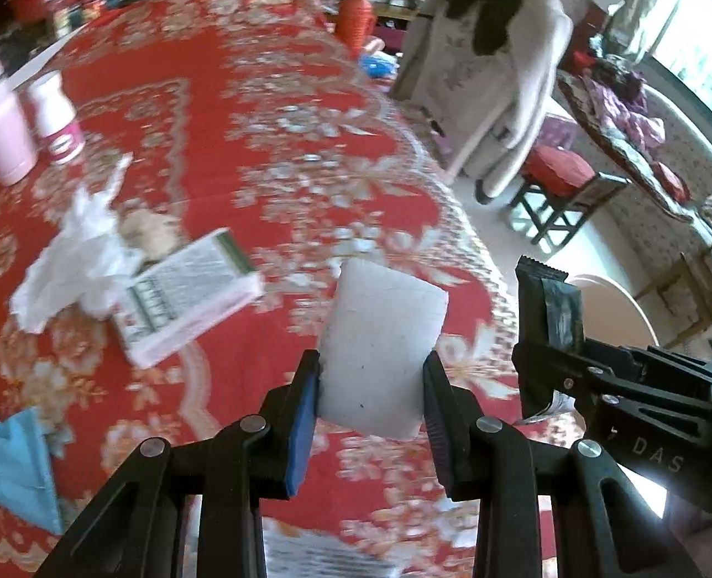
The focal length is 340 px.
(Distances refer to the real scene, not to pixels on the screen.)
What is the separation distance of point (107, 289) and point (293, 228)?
0.516 feet

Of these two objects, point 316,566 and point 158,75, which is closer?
point 316,566

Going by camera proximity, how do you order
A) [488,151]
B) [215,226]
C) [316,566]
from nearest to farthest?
[316,566], [215,226], [488,151]

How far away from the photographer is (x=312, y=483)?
0.602ft

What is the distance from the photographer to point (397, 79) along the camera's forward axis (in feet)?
3.25

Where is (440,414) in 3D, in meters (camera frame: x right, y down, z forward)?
(0.022, 0.033, 0.082)

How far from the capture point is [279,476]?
0.06 m

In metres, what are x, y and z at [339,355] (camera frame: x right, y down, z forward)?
(-0.005, 0.021, 0.108)

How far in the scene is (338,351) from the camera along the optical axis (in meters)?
0.11

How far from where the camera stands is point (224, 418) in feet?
0.64

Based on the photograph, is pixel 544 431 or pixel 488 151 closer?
pixel 544 431

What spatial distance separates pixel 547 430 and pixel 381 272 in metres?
0.22

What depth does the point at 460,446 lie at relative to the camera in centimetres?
7.0

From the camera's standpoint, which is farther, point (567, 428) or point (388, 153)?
point (388, 153)

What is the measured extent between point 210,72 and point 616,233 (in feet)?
7.63

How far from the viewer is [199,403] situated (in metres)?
0.20

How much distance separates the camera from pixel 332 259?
0.27 metres

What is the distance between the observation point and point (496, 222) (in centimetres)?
147.2

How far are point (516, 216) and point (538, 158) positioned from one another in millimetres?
354

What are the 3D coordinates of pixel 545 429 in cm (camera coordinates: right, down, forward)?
(14.9, 11.3, 22.4)

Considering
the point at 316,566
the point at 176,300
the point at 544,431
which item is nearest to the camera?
the point at 316,566

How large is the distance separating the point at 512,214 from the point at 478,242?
4.657 feet

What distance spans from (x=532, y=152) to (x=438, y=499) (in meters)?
1.50
